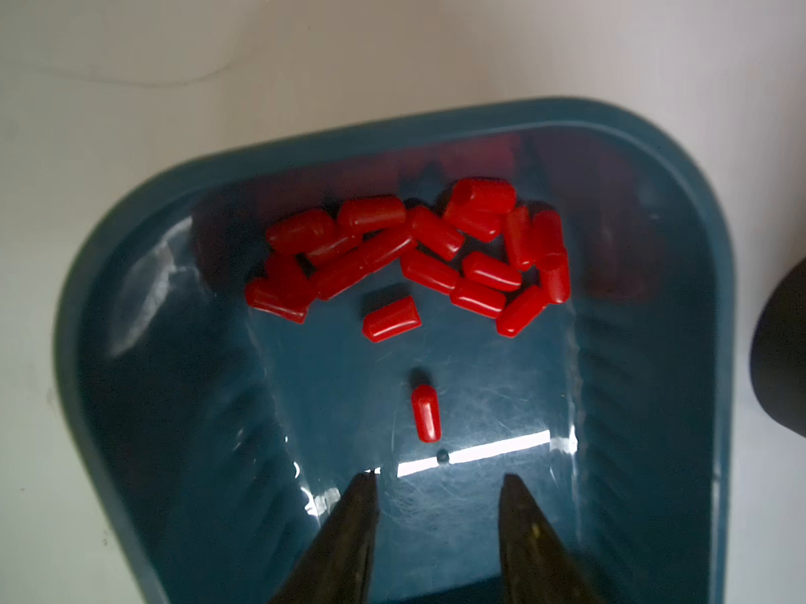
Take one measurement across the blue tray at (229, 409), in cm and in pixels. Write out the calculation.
Physical size ≈ 16.8 cm
Opposite edges: (55, 351), (731, 351)
Size in the image = 731 - 55 = 676 px
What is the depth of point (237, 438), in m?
0.13
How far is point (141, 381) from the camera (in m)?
0.09
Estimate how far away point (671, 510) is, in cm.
12.0
